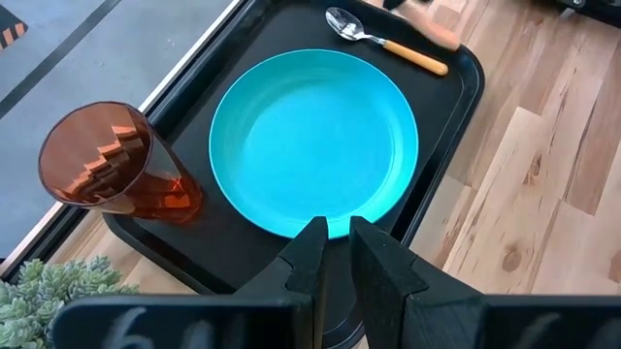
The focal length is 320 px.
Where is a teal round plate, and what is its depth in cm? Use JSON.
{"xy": [313, 136], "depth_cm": 41.5}
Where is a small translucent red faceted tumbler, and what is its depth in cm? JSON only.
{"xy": [113, 171], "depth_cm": 29.9}
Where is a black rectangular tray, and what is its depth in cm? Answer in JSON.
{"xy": [214, 252], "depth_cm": 37.0}
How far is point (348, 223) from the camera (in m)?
0.361
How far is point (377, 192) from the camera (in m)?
0.381
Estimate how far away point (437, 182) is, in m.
0.378
